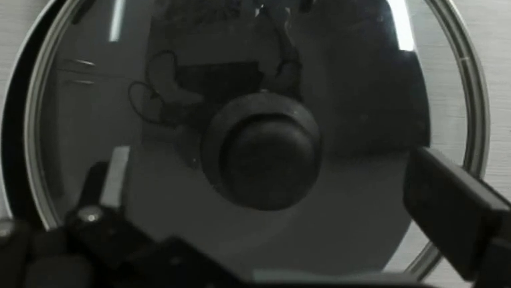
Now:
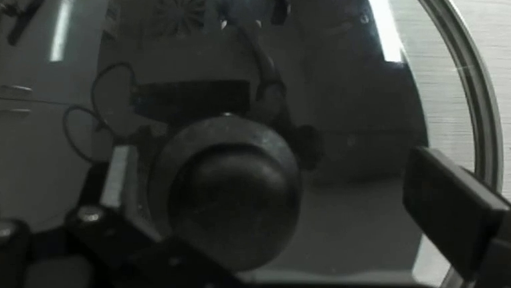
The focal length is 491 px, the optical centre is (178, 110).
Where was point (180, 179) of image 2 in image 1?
[229, 139]
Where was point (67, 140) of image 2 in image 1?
[136, 107]
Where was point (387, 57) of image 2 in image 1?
[401, 47]
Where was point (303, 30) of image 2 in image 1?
[329, 25]
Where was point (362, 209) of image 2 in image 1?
[369, 171]
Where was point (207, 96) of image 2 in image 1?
[249, 76]
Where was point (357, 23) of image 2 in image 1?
[374, 21]
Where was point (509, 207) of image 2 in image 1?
on the gripper
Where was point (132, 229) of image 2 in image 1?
on the gripper
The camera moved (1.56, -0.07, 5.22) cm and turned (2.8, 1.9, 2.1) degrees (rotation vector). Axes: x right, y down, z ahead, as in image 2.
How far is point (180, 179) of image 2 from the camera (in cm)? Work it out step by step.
In image 1: (229, 139)
Lens distortion: small
With the camera's turn undone = (229, 139) rotated by (-2.8, -1.9, -2.1) degrees = (214, 161)
Disparity in x = 214 - 180 = 34 px
Pixels from centre = 214 - 178 = 36 px
Depth = (focal length * move right - pixels from centre * move ahead) / disparity = (491 * 1.56 - 36 * 5.22) / 34 = (765.96 - 187.92) / 34 = 578.04 / 34 = 17.0 cm
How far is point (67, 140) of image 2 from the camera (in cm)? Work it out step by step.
In image 1: (136, 107)
Lens distortion: small
With the camera's turn undone = (136, 107) rotated by (-2.8, -1.9, -2.1) degrees = (120, 133)
Disparity in x = 120 - 67 = 53 px
Pixels from centre = 120 - 178 = -58 px
Depth = (focal length * move right - pixels from centre * move ahead) / disparity = (491 * 1.56 - (-58) * 5.22) / 53 = (765.96 - (-302.76)) / 53 = 1068.72 / 53 = 20.2 cm
